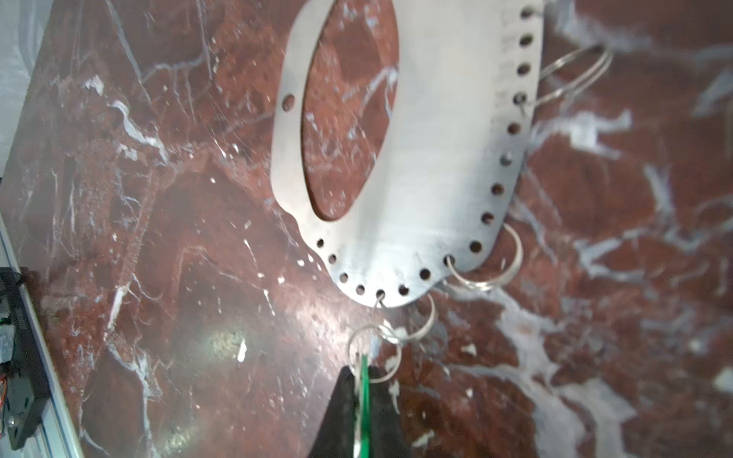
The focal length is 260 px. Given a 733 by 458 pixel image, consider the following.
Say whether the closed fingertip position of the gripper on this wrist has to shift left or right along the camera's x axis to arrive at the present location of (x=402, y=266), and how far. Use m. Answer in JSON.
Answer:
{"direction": "right", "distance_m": 0.019}

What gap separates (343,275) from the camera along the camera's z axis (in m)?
0.116

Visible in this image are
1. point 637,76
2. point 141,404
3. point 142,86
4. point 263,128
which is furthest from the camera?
point 142,86

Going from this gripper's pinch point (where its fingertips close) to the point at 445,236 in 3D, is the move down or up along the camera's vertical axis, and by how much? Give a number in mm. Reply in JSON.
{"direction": "up", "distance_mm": 48}

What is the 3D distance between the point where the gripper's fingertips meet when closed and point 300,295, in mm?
46

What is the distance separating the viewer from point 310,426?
117mm

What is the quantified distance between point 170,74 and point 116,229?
125 mm

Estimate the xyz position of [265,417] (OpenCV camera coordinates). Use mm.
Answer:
(-46, 87, 129)

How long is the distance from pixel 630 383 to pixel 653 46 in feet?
0.304

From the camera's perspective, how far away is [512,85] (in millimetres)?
92

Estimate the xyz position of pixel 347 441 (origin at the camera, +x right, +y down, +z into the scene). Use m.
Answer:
(-0.002, 0.051, 0.067)

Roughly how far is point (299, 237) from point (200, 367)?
10.0cm

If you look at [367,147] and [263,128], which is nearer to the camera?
[367,147]

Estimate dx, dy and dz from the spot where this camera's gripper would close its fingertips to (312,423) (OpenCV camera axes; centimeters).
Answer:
(-1.9, 3.2, 2.3)

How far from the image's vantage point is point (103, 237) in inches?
8.78

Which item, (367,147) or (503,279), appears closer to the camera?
(503,279)

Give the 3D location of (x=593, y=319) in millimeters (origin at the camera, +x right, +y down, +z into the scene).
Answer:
(72, 25, 78)

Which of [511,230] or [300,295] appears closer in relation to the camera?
[511,230]

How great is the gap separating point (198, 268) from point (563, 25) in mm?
205

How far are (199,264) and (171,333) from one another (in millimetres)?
50

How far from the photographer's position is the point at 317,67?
133 millimetres

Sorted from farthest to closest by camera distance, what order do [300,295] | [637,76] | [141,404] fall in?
[141,404], [300,295], [637,76]

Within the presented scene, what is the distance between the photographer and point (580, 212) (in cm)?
8.1

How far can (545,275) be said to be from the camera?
8.4 cm

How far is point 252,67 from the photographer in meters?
0.156

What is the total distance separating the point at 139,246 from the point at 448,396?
0.747ft

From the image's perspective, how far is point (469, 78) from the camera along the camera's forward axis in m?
0.099
